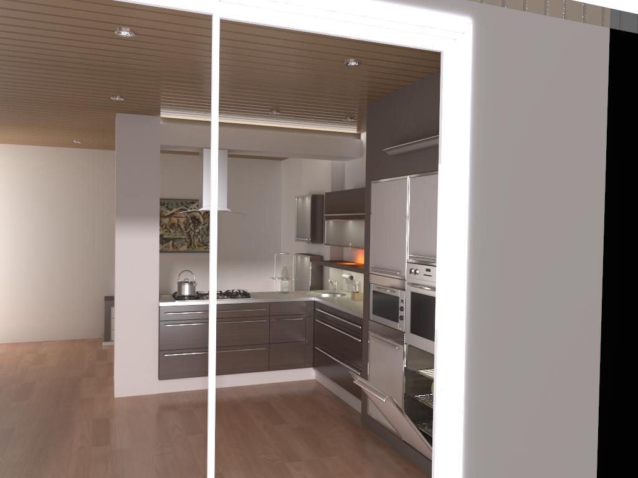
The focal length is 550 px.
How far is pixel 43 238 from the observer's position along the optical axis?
7.64 m

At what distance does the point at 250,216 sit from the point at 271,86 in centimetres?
472

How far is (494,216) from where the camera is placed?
258 centimetres

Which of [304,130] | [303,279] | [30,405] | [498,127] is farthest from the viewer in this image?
[303,279]

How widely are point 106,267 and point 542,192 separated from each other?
6731mm

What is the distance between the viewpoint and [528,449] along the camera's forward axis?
269 cm

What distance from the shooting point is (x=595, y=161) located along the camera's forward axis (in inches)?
110

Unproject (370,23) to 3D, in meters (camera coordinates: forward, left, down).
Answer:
(2.36, -0.22, -0.92)

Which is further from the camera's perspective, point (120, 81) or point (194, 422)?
point (194, 422)

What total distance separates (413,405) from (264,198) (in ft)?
17.4

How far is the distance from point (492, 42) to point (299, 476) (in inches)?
114

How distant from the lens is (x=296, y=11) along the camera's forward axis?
2.24m

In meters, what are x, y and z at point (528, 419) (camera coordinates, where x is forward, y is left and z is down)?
(2.69, -1.02, 0.88)

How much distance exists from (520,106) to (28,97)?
3.95 metres

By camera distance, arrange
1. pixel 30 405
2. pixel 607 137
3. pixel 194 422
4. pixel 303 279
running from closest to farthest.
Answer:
pixel 607 137
pixel 194 422
pixel 30 405
pixel 303 279

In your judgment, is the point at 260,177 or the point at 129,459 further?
the point at 260,177

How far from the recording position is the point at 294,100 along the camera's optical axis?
456 centimetres

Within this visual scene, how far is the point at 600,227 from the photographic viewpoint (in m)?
2.82

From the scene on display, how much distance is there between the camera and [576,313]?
9.13ft

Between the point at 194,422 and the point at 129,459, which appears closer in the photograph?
the point at 129,459

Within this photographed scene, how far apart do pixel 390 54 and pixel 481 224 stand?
4.30 ft

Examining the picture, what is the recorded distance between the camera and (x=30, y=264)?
299 inches

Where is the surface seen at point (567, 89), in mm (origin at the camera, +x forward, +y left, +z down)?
(2715, -1220, -733)
